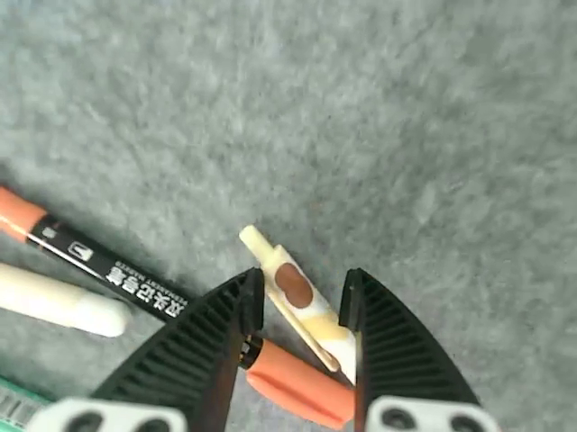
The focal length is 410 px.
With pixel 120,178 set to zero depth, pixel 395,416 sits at -0.047 m.
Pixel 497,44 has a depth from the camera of 0.111 m.
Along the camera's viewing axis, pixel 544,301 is 0.136 m out.
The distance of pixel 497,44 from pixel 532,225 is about 0.056 m.
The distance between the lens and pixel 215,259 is 0.130 m.
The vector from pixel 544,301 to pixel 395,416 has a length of 0.090 m.
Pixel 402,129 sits 0.118 m from the camera.
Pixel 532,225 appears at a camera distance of 0.128 m.
